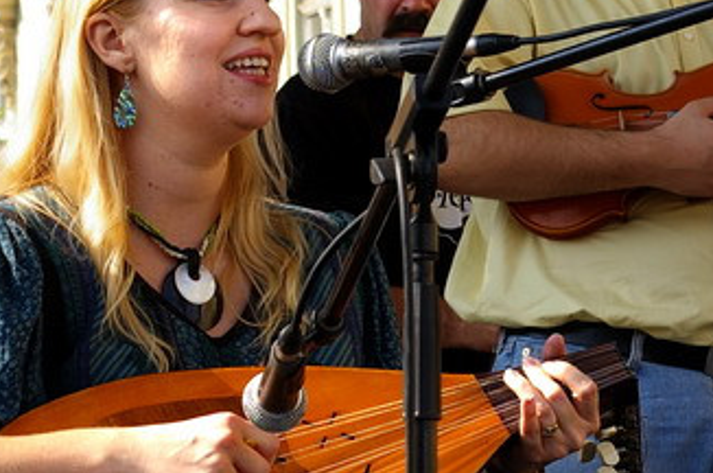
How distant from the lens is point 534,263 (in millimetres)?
4286

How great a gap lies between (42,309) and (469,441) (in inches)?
23.0

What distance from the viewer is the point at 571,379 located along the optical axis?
134 inches

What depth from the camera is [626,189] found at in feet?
14.0

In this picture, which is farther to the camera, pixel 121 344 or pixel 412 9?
pixel 412 9

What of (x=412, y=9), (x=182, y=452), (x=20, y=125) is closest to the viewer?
(x=182, y=452)

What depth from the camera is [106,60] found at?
3733mm

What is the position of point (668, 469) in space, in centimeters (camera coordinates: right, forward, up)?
(47, 404, -35)

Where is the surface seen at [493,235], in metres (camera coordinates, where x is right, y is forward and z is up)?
(0.23, 4.39, 0.00)

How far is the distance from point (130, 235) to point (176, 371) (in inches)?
8.5

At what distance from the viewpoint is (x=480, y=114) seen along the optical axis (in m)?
4.28

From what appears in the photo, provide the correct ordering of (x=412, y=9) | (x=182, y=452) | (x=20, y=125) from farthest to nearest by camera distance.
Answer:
(x=412, y=9), (x=20, y=125), (x=182, y=452)

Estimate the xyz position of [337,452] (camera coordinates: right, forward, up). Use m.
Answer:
(-0.02, 3.47, -0.28)

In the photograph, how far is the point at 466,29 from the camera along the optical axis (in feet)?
9.37

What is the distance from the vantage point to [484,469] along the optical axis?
11.5ft

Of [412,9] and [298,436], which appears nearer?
[298,436]

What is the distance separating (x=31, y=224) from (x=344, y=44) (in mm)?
599

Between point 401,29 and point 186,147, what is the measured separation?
6.92ft

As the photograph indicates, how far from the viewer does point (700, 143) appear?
4.15m

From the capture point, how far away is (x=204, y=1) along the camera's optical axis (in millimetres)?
3684

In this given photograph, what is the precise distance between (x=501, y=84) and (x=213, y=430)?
1.81ft

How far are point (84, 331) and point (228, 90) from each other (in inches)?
15.5
